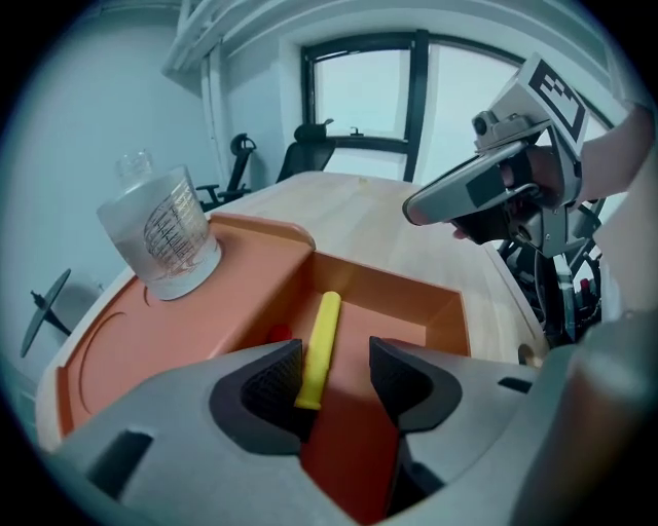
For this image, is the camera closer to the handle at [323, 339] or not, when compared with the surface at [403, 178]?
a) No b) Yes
b
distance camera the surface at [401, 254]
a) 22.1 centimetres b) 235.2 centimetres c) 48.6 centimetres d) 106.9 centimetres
a
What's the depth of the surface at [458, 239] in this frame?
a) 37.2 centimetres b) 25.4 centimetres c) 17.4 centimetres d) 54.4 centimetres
b
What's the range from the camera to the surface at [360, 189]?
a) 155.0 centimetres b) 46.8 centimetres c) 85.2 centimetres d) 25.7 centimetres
b
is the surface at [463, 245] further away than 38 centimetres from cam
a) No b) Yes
a
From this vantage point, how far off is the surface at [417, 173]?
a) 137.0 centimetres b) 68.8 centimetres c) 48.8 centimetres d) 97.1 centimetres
d
